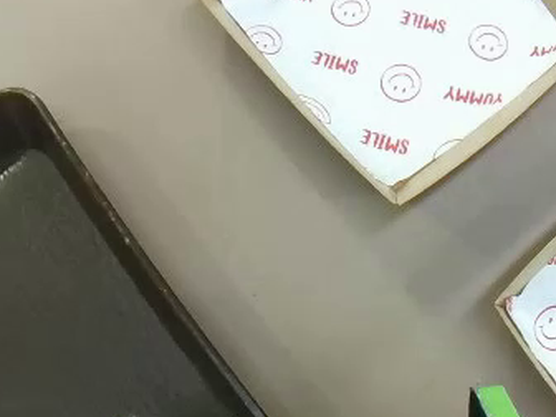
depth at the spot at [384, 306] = 23.9 cm
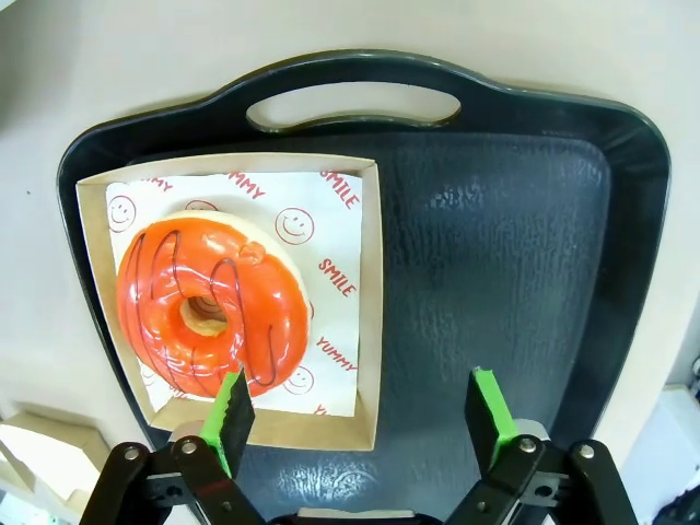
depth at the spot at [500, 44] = 14.4 cm
